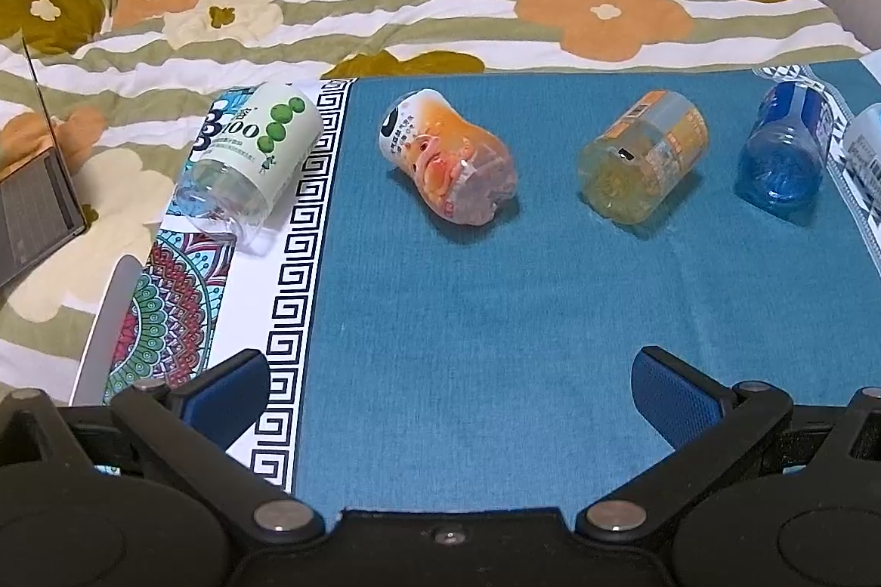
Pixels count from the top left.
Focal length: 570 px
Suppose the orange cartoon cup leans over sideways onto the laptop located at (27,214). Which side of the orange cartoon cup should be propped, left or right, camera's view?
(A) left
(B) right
A
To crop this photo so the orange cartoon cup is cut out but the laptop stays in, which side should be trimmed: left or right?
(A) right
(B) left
A
